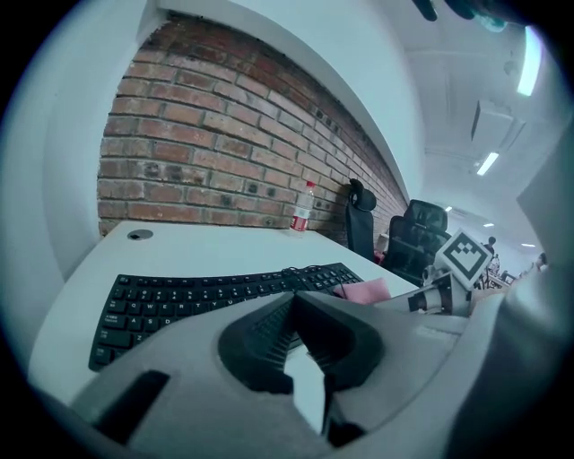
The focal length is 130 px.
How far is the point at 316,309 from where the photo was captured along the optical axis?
7.7cm

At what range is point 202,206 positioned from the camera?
385mm

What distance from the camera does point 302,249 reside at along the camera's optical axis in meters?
0.443

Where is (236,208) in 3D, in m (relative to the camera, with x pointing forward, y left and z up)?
(0.456, 0.190, 0.068)

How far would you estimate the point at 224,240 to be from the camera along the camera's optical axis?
0.351 m

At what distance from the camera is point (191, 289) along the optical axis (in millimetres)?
141

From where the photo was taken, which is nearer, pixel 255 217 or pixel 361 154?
pixel 255 217

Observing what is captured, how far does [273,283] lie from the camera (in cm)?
20.4

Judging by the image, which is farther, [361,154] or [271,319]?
[361,154]

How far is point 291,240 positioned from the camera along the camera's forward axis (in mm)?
497

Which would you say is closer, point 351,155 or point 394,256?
point 351,155

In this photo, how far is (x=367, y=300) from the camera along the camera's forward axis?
177mm

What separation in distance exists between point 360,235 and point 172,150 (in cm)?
85.4

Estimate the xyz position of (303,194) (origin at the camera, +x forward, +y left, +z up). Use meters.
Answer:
(0.496, -0.049, 0.123)

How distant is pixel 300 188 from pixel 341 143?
14.75 inches

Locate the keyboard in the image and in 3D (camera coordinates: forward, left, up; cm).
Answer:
[206,298], at (13.9, 10.2, -8.7)

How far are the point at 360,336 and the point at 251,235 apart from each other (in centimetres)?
43.0

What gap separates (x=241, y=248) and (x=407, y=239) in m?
1.106
